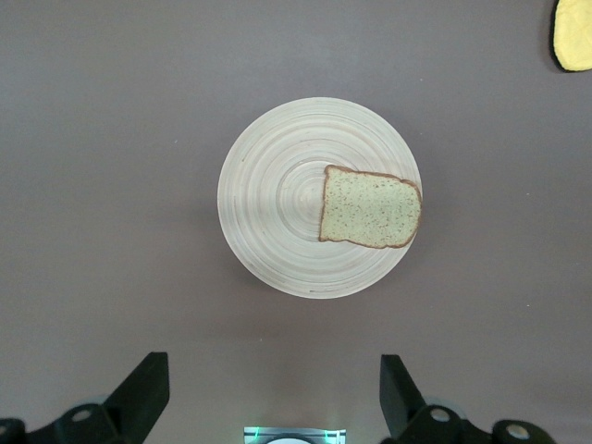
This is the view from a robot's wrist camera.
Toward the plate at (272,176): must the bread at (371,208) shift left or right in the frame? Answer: Left.
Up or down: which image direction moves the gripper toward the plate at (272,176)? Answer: Up.
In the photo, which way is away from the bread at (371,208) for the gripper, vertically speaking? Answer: Down.
